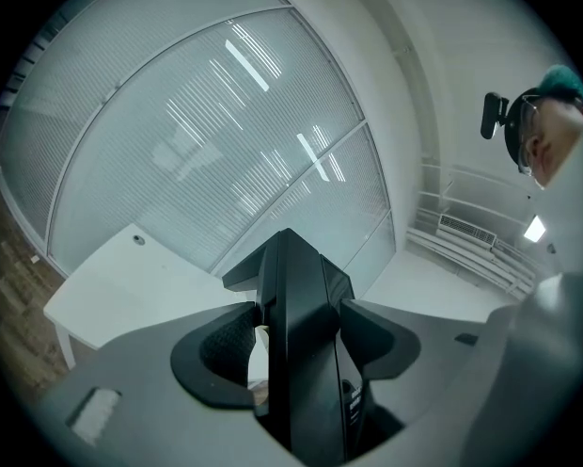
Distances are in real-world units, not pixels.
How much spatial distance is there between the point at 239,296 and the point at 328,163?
112.4cm

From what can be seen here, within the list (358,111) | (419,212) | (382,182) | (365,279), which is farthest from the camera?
(419,212)

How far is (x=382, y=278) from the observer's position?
2.223 m

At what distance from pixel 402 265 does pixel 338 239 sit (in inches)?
75.11

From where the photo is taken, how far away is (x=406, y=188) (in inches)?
65.49

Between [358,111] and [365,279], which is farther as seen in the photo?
[365,279]

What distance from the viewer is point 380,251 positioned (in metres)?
1.896

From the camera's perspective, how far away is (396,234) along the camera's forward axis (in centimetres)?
196.5

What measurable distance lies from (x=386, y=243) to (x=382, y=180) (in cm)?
101.6

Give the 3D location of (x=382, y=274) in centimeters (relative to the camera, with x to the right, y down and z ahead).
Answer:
(164.4, 74.7, 225.5)

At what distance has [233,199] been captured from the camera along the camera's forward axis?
768mm

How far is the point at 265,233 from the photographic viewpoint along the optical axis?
3.094 feet

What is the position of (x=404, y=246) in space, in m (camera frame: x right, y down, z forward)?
(2.280, 0.257, 2.392)

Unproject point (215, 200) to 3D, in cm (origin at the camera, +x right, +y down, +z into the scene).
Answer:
(-41.7, -18.4, 72.2)

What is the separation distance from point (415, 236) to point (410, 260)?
453mm

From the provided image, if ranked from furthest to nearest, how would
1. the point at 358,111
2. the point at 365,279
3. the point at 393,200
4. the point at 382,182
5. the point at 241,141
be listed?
the point at 365,279, the point at 393,200, the point at 382,182, the point at 358,111, the point at 241,141

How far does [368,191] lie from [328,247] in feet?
2.298

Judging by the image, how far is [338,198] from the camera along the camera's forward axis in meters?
1.133

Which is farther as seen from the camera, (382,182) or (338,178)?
(382,182)

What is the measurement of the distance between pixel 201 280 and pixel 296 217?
0.725 metres

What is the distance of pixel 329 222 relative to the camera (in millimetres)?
1182

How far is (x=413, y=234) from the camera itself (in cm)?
213.0

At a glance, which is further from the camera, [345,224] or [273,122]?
[345,224]
